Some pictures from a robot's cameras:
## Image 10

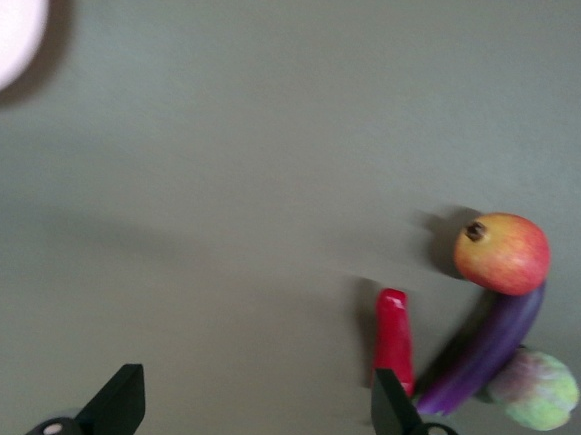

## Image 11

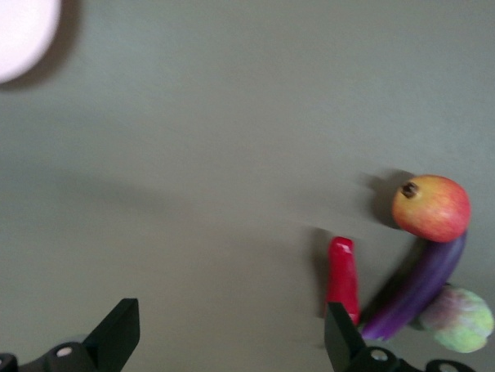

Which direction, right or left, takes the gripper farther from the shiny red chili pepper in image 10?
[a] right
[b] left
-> b
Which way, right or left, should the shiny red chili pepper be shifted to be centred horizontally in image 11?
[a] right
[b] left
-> b
